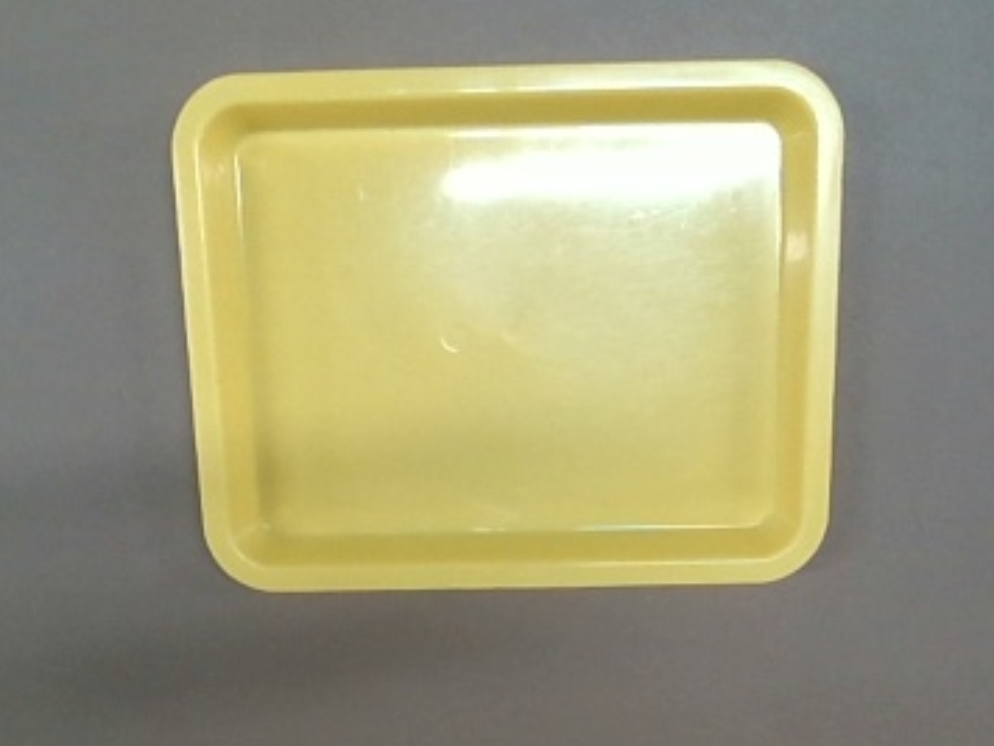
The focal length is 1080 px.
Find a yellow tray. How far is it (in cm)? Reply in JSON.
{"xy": [509, 305], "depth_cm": 57.4}
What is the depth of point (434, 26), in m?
0.543
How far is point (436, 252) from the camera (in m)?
0.569
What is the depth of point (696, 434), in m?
0.586
